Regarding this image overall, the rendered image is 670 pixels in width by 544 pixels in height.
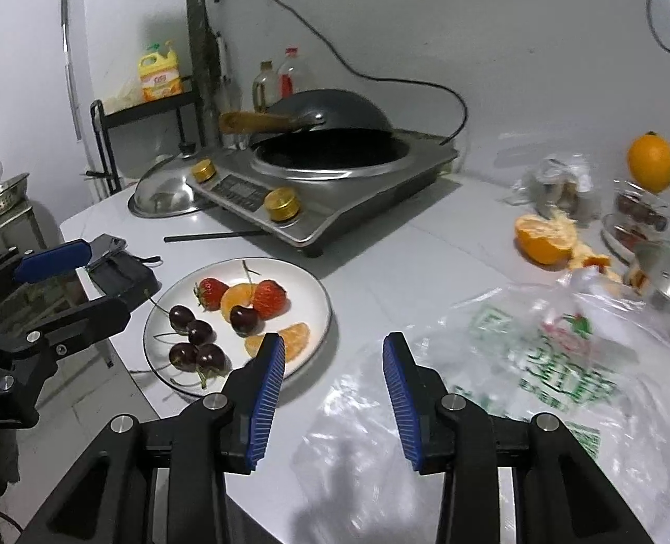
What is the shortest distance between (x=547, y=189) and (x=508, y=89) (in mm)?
223

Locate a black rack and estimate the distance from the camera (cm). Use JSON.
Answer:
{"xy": [148, 108], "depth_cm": 79.3}

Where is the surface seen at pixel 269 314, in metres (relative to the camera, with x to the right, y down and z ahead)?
(-0.065, 0.043, 0.314)

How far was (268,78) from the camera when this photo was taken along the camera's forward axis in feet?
2.494

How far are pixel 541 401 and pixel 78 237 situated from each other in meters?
0.799

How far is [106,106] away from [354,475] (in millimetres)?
1125

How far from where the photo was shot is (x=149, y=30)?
77.4cm

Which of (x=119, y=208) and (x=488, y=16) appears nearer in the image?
(x=488, y=16)

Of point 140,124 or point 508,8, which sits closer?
point 508,8

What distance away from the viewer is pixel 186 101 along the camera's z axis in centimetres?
89.5

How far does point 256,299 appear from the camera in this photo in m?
0.310

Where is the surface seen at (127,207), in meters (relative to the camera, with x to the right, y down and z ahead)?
(-0.467, -0.140, 0.603)

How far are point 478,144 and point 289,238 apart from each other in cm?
49.6

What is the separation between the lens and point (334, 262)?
40.7cm

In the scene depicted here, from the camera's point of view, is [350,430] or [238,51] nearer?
[350,430]

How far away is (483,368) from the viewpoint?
0.260 meters

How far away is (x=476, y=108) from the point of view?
557 mm

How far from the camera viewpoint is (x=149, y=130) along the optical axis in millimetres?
1013
